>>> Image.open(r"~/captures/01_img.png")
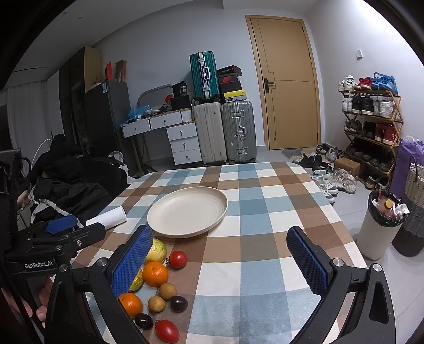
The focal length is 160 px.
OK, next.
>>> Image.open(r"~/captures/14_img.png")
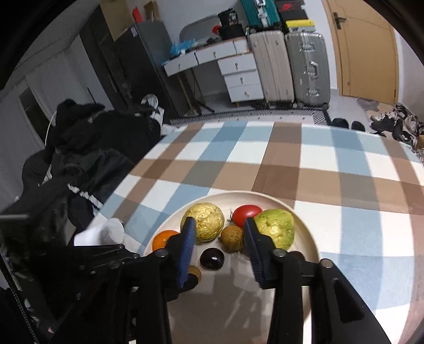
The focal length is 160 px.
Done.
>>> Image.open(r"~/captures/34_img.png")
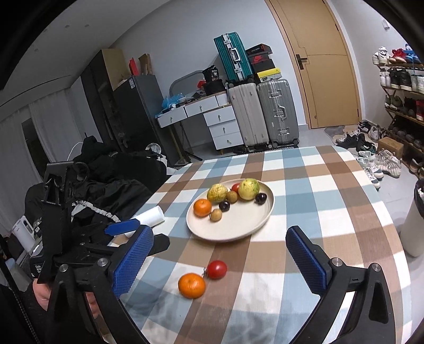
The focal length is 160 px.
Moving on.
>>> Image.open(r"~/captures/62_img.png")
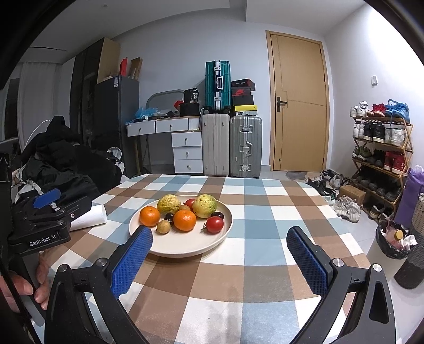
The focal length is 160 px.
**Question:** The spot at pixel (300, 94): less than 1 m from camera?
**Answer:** no

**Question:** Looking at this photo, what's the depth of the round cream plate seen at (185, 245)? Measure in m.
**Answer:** ~0.269 m

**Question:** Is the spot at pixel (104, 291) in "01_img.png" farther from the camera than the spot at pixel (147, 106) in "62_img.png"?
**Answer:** no

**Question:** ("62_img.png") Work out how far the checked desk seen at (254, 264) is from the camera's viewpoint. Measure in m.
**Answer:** ~0.227 m

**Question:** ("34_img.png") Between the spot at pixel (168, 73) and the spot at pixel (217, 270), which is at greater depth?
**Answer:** the spot at pixel (168, 73)

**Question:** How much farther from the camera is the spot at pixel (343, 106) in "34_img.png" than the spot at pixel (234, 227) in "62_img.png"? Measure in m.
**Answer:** 1.563 m

